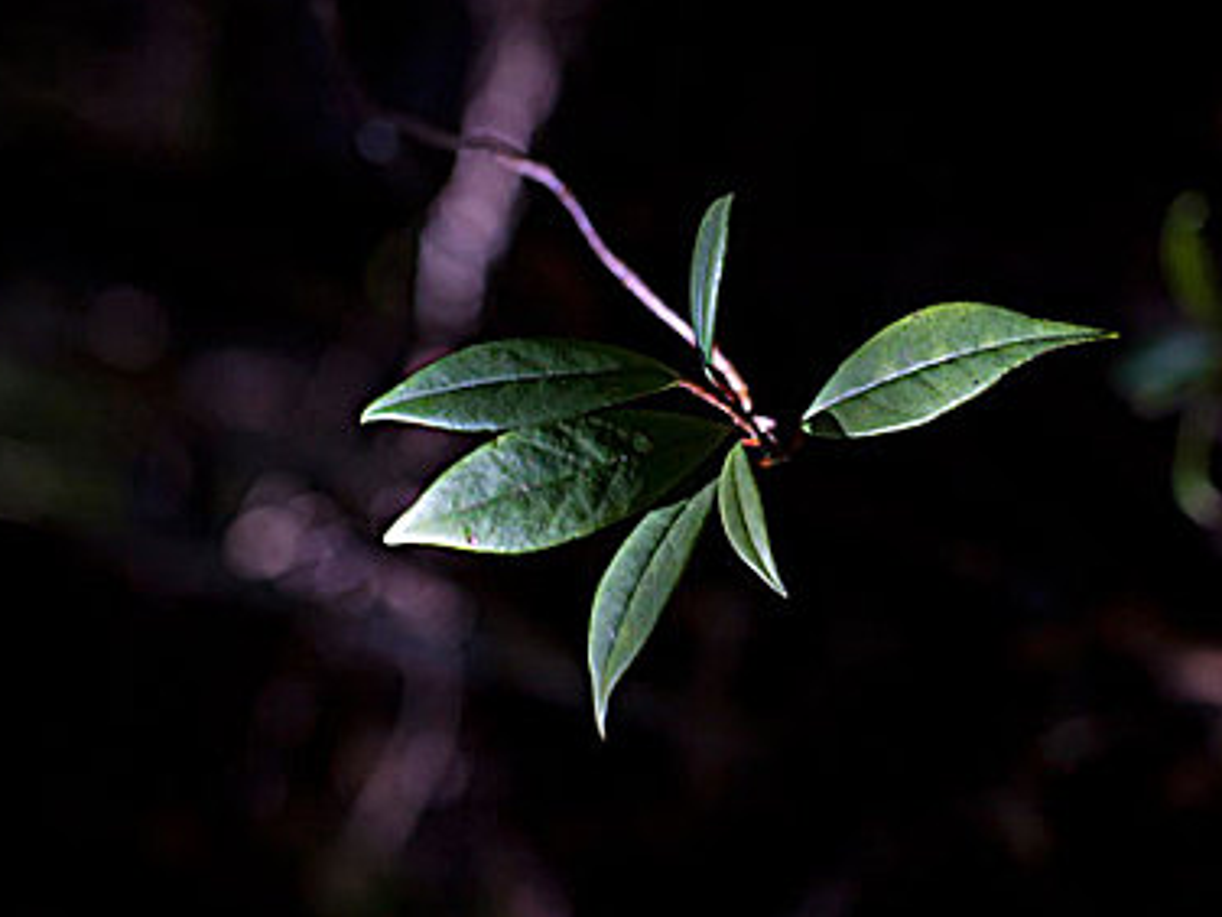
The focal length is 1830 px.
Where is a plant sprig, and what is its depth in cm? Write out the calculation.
Location: (654, 450)
Opposite edges: (388, 534), (1109, 333)
Size in pixels = √((1109 − 388)² + (534 − 333)²) = 748 px
Physical size ≈ 13.7 cm
Depth = focal length × physical size ÷ size in pixels = 1830 × 13.7 ÷ 748 = 33.5 cm
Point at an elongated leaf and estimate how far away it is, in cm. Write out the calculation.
Location: (557, 482)
Opposite edges: (385, 538), (726, 430)
Size in pixels = √((726 − 385)² + (538 − 430)²) = 358 px
Physical size ≈ 6.4 cm
Depth = focal length × physical size ÷ size in pixels = 1830 × 6.4 ÷ 358 = 32.7 cm
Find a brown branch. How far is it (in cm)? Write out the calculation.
Location: (521, 170)
Opposite edges: (313, 8), (758, 421)
Size in pixels = √((758 − 313)² + (421 − 8)²) = 607 px
Physical size ≈ 13.6 cm
Depth = focal length × physical size ÷ size in pixels = 1830 × 13.6 ÷ 607 = 41.0 cm
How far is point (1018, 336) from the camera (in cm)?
31.8
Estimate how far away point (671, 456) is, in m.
0.340
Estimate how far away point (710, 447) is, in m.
0.345
